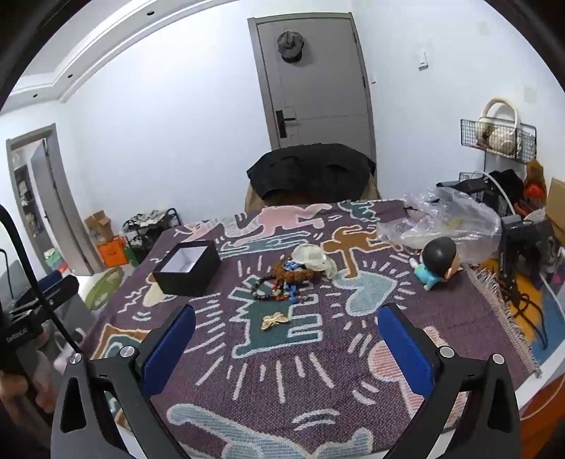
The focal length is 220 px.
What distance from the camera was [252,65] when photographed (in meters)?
1.319

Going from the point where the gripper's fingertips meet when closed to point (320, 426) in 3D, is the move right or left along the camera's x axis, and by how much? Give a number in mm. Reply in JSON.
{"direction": "right", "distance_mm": 36}

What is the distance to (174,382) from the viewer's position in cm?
23.3

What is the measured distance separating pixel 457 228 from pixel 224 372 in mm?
464

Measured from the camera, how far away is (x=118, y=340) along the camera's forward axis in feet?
0.963

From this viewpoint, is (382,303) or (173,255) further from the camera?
(173,255)

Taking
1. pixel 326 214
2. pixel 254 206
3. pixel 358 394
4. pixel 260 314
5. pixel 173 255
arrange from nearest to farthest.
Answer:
pixel 358 394 < pixel 260 314 < pixel 173 255 < pixel 326 214 < pixel 254 206

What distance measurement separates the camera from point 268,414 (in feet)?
0.629

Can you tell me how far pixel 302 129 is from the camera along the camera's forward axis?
1.619 meters

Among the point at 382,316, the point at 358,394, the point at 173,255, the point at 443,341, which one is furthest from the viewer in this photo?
the point at 173,255

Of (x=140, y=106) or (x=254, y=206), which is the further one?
(x=140, y=106)

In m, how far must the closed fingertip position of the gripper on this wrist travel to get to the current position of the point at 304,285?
0.256

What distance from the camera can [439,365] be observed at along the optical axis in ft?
0.183

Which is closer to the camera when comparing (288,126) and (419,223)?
(419,223)

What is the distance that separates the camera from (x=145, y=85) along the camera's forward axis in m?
1.283

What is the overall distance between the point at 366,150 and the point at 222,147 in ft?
4.078

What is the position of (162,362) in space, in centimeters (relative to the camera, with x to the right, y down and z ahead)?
(-5.2, 5.0, 7.0)

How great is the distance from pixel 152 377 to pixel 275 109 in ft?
6.081

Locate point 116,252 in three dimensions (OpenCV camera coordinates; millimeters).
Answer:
(-2065, 117, 2051)

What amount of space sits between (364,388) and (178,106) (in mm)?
2115

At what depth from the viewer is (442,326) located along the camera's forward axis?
23.7cm

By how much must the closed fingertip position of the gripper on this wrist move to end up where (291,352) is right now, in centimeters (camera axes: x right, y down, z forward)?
(0.6, 10.9, 13.4)

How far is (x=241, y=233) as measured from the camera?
1.966 feet

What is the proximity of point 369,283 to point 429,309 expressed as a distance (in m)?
0.117

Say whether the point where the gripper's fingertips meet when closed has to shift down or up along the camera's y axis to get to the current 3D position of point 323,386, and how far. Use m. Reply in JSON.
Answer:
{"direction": "down", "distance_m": 0.134}

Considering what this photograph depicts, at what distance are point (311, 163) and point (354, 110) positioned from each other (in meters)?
1.183

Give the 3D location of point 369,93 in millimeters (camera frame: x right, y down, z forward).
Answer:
(702, -1266, 1419)
